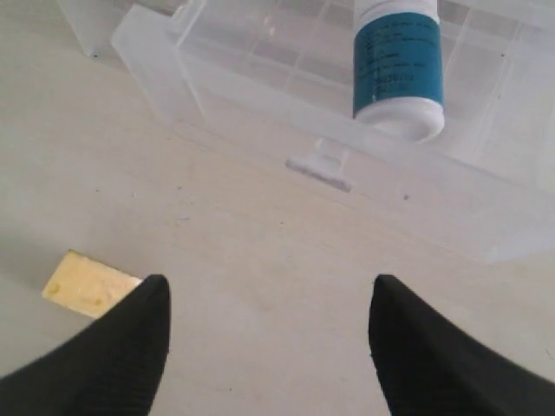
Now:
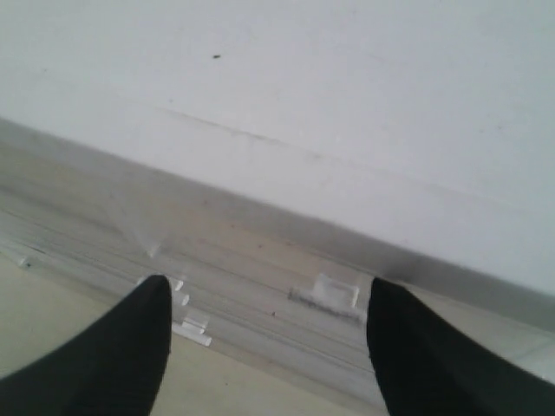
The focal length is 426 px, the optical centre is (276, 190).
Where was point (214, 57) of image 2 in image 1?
out of view
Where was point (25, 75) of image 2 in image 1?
out of view
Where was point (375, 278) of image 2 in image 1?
on the gripper
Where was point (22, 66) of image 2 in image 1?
out of view
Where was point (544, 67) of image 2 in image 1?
out of view
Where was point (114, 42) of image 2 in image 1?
out of view
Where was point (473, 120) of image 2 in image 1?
out of view
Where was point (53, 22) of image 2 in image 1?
out of view
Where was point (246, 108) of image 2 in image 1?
out of view
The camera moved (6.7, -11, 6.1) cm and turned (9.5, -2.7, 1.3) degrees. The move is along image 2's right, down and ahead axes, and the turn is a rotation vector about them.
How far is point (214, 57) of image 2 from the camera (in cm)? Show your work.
In image 1: out of view, so can't triangulate
Depth ≈ 14.2 cm
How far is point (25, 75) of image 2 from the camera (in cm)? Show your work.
In image 1: out of view, so can't triangulate
Depth ≈ 14.3 cm
